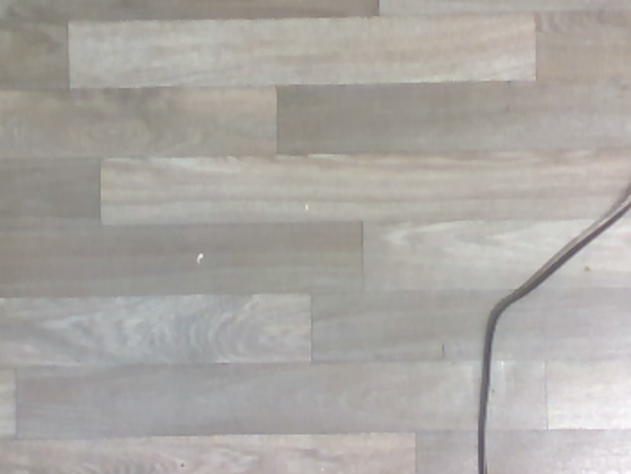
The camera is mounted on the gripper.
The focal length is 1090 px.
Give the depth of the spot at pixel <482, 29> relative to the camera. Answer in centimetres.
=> 102.8 centimetres
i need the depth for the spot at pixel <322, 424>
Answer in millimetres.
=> 1012 millimetres
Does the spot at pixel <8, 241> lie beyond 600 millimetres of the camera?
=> Yes
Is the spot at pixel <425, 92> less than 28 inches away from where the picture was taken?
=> No
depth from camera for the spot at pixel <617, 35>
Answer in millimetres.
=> 1026 millimetres
